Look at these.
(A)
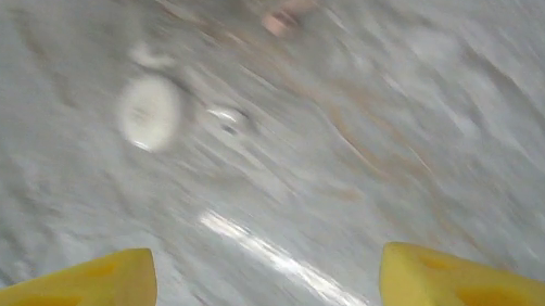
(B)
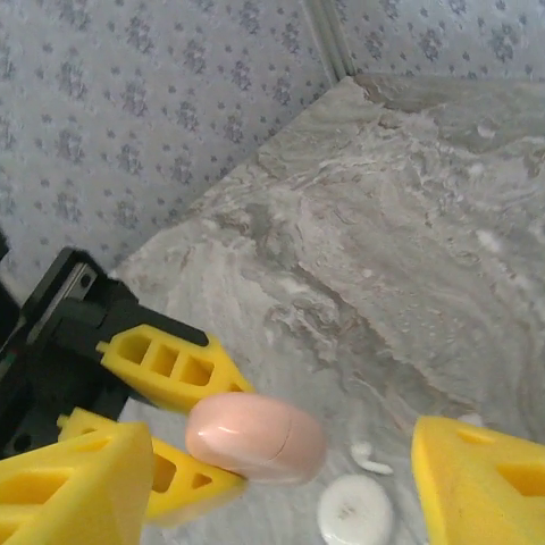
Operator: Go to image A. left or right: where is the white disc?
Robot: left
